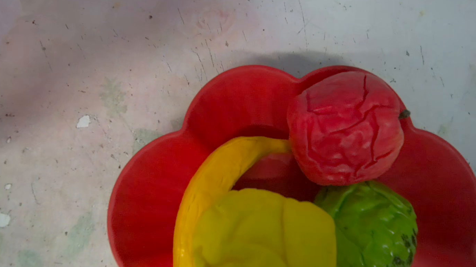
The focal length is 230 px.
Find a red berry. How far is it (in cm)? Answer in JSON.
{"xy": [345, 128], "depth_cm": 13.3}
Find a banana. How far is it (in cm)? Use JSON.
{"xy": [210, 181], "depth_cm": 14.9}
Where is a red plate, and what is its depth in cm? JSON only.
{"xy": [154, 192], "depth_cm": 16.2}
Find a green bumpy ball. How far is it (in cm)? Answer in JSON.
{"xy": [375, 238], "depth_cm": 13.7}
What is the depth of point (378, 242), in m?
0.14
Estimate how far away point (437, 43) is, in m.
0.24
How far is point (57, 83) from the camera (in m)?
0.20
